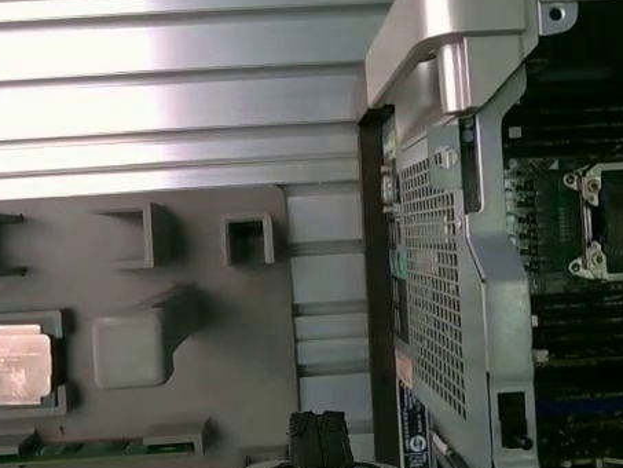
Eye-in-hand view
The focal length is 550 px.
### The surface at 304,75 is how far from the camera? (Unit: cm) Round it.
36

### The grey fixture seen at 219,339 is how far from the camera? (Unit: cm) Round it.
35

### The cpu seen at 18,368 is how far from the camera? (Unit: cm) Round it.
33

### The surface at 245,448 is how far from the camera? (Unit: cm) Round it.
35

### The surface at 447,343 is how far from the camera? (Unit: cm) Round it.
24

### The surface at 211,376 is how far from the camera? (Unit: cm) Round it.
35

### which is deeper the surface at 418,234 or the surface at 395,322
surface at 395,322

